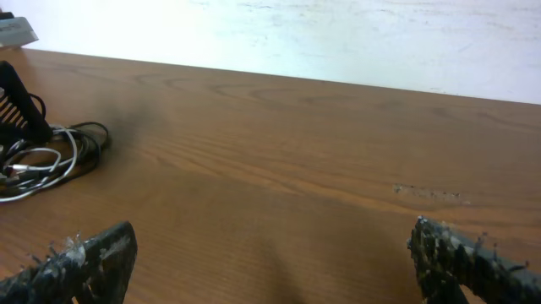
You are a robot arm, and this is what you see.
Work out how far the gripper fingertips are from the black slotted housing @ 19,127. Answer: 294 mm.
